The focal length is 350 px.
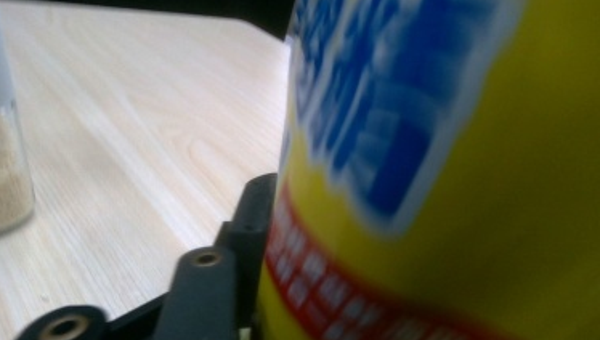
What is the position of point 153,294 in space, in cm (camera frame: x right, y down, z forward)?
(-7.4, 6.3, 17.3)

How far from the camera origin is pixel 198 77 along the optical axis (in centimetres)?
41.5

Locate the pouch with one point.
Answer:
(440,185)

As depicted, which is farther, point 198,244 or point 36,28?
point 36,28

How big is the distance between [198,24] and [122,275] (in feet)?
1.725

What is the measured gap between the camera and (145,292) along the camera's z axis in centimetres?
17.2

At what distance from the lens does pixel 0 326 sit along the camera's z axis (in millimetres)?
141

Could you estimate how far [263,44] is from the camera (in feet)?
2.027

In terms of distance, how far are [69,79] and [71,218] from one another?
19.2 centimetres

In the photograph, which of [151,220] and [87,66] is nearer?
[151,220]

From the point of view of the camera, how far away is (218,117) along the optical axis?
34.8 cm

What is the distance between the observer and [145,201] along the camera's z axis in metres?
0.224

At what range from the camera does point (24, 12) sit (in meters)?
0.427

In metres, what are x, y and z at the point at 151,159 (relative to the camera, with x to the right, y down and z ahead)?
(-0.112, -0.008, 0.261)

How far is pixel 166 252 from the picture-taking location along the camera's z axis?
19.6 cm

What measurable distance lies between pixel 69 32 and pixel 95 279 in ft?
1.215

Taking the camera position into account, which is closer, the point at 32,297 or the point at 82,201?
the point at 32,297

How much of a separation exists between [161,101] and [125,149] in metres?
0.093
